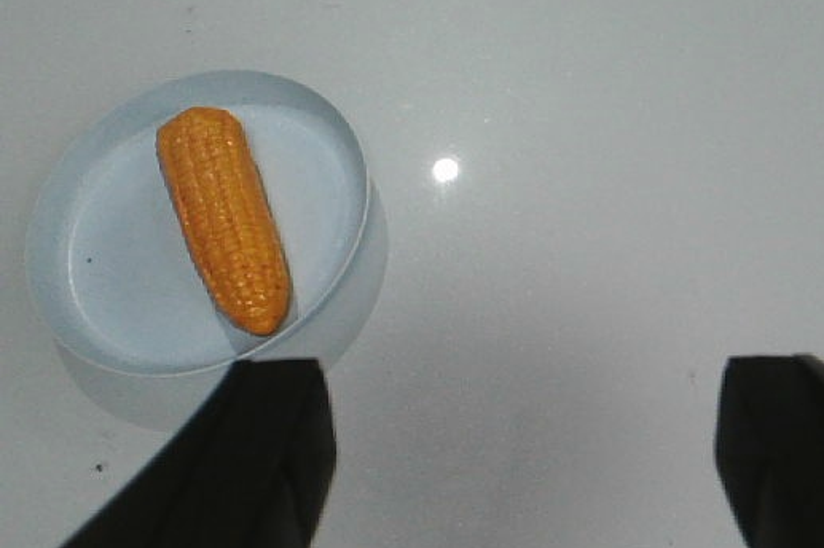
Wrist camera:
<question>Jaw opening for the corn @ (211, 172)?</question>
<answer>43 mm.</answer>
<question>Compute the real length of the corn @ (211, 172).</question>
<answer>130 mm.</answer>
